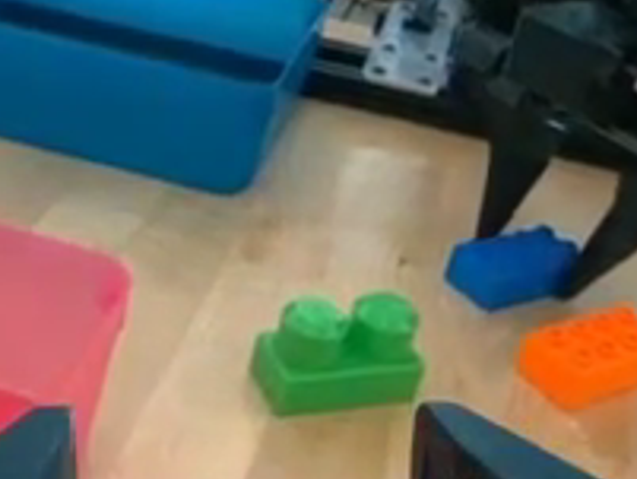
Q: What's the distance from my viewpoint to the blue block @ 508,274 (centimetres)? Leave out the unit.
A: 51.5
Q: What's farther from the viewpoint: the point at 464,429 or the orange block @ 600,353?
A: orange block @ 600,353
Q: Estimate the distance from the camera to the point at 594,198. Measure in centimetres. Leave out the unit.
A: 65.7
Q: Is the distance from the camera to the point at 118,58 smaller than the distance from the camera to the point at 223,477?
A: No
Q: The point at 229,410 — depth (centimetres)? Leave out the unit.
A: 40.6
Q: How far into the scene is the point at 397,448, counting from the camera (centimetres)? Leave out the unit.
A: 40.8
